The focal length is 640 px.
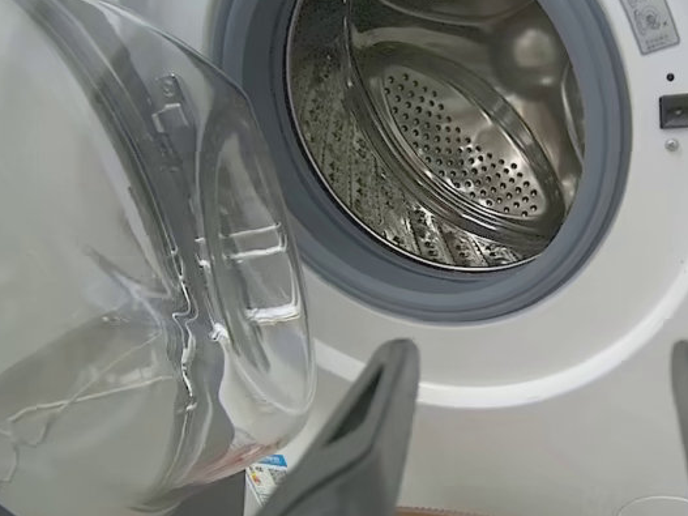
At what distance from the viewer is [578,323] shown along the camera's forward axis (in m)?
0.497

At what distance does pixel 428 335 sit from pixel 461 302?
0.166ft

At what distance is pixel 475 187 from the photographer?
2.971 feet

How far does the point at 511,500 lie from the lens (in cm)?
60.3

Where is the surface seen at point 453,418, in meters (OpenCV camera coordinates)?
(0.097, 0.149, 0.589)

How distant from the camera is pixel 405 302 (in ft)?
1.913

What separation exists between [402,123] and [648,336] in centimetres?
55.1

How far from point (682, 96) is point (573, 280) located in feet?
0.531

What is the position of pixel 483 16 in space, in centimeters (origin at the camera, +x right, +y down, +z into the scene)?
(16.9, -29.8, 80.8)

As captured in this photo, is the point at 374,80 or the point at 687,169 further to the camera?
the point at 374,80

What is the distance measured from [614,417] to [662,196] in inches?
7.69

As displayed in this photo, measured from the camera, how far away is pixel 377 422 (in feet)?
0.306

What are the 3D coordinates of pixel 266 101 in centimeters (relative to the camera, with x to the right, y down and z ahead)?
(-6.2, -13.4, 61.4)

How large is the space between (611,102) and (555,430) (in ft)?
0.935

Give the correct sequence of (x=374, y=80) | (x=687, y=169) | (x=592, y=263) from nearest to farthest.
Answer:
(x=687, y=169), (x=592, y=263), (x=374, y=80)

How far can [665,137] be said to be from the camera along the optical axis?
1.329 feet

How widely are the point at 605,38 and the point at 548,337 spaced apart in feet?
0.779

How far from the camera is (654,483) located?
1.671 ft

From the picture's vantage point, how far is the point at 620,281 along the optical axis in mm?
463

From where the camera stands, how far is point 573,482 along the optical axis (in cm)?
55.3

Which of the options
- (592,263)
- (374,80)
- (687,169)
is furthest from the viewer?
(374,80)
